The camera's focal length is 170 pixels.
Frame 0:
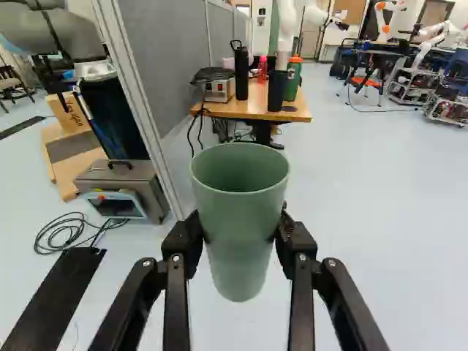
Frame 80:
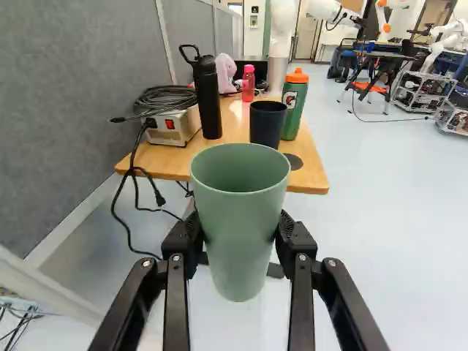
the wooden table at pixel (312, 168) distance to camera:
50.5 centimeters
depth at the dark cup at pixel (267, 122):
39.7 centimeters
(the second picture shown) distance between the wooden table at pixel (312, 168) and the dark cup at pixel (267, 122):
20.5 centimeters
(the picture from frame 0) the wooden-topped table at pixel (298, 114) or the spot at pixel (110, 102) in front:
The wooden-topped table at pixel (298, 114)
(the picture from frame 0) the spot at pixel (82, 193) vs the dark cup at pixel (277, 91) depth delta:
20.3 centimeters
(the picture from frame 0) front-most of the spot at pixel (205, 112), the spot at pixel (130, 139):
The spot at pixel (205, 112)
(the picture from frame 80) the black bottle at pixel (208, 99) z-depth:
54.5 centimeters
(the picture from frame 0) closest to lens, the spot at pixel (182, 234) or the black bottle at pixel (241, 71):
The spot at pixel (182, 234)
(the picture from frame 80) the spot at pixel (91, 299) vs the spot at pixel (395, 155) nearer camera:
The spot at pixel (91, 299)
